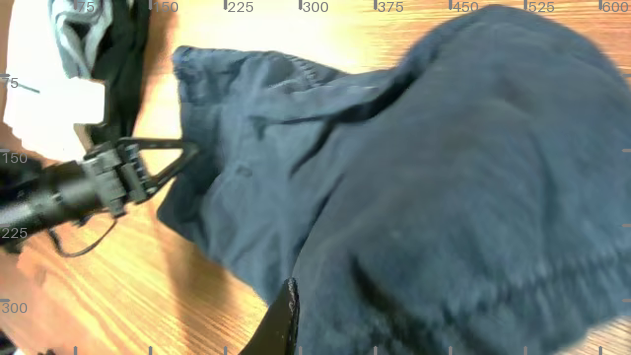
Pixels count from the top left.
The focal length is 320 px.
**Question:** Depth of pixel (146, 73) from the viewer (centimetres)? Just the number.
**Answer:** 47.5

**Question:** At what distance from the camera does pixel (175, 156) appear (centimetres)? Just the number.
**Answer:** 42.4

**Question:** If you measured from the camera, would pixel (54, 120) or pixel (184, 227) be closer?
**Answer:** pixel (184, 227)

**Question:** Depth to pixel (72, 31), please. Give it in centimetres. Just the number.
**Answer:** 40.8

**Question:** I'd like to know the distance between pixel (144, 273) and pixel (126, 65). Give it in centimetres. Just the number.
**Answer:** 29.8

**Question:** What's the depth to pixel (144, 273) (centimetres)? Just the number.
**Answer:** 44.4

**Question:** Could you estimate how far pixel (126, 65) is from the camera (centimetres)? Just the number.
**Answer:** 45.7

